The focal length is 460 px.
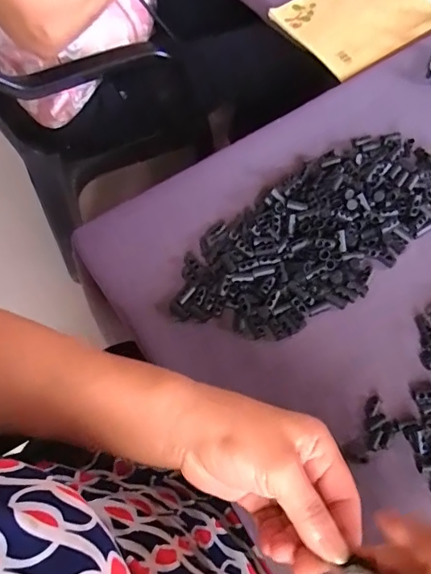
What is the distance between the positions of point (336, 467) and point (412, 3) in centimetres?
56.1

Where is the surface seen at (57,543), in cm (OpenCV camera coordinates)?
(-6.6, 10.8, 18.7)

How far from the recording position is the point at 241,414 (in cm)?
25.7

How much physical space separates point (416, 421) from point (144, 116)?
2.099 ft

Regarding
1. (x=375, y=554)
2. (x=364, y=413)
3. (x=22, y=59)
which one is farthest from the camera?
(x=22, y=59)

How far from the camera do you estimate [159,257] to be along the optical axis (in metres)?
0.402

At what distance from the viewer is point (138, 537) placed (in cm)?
25.9

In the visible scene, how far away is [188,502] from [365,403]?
150 mm

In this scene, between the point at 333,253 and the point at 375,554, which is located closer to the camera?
the point at 375,554

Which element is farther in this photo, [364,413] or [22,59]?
[22,59]

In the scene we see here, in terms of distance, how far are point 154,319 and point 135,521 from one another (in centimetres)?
15.9

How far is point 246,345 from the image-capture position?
0.360m

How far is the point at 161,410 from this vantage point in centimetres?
26.5

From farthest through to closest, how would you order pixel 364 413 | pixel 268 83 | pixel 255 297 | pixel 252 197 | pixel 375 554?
pixel 268 83
pixel 252 197
pixel 255 297
pixel 364 413
pixel 375 554

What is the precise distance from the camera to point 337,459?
0.883 feet

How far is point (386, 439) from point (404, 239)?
6.91 inches

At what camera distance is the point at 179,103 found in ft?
2.519

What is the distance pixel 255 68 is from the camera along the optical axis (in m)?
0.747

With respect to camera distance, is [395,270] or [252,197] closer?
[395,270]

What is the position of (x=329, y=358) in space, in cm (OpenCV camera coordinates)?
(9.0, 5.7, 35.6)

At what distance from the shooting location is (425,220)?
0.398 meters

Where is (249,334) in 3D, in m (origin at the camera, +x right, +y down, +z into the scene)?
(0.027, 0.039, 0.365)

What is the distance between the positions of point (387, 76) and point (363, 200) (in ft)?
0.633
